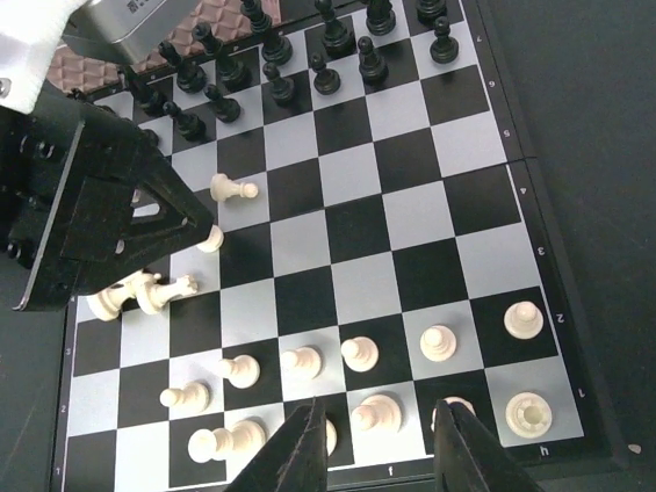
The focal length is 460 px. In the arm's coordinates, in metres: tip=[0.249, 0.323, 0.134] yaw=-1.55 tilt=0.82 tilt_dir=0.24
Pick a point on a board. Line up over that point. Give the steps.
Board: pixel (398, 219)
Spot straight below the gripper: (436, 429)
Offset right in the image ~ -0.014 m
Offset up in the image ~ 0.099 m
Image right, in the arm's axes = (cos(yaw), sin(yaw)) = (cos(-1.55), sin(-1.55)) = (0.021, -1.000)
Image up, in the arm's axes = (-sin(yaw), cos(yaw)) = (1.000, 0.021)
Move = offset right * image right + offset up * image up = -0.014 * (0.021, -1.000) + 0.099 * (1.000, 0.021) = (0.099, 0.016) m
Target = tip + move = (0.249, 0.323) + (0.099, 0.016) = (0.348, 0.339) m
Distance to move = sqrt(0.099**2 + 0.016**2) = 0.100 m
Already lined up (within 0.02 m)? 0.100 >= 0.02, so no
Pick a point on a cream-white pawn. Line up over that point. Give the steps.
Cream-white pawn: pixel (240, 370)
Spot straight below the gripper: (436, 429)
Offset right in the image ~ -0.090 m
Offset up in the image ~ 0.026 m
Image right, in the arm's axes = (cos(yaw), sin(yaw)) = (cos(-1.55), sin(-1.55)) = (0.021, -1.000)
Image up, in the arm's axes = (-sin(yaw), cos(yaw)) = (1.000, 0.021)
Move = offset right * image right + offset up * image up = -0.090 * (0.021, -1.000) + 0.026 * (1.000, 0.021) = (0.024, 0.091) m
Target = tip + move = (0.249, 0.323) + (0.024, 0.091) = (0.273, 0.414) m
Distance to move = sqrt(0.024**2 + 0.091**2) = 0.094 m
Already lined up (within 0.02 m)? 0.094 >= 0.02, so no
